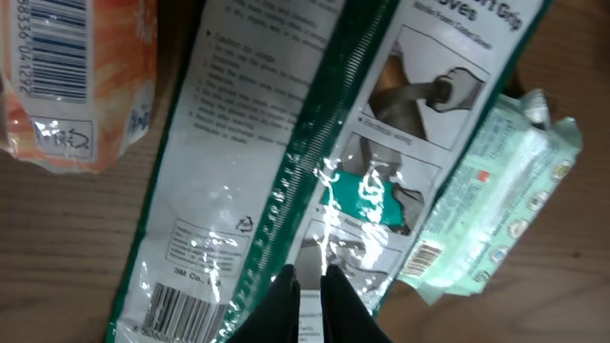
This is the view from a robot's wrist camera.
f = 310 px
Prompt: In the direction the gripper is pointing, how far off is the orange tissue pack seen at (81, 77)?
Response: 1.0 cm in the pointing direction.

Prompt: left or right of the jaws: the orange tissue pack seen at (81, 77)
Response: The answer is left.

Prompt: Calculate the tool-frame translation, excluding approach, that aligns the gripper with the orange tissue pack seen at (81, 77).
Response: The gripper should go 5.6 cm to the left and 5.9 cm up.

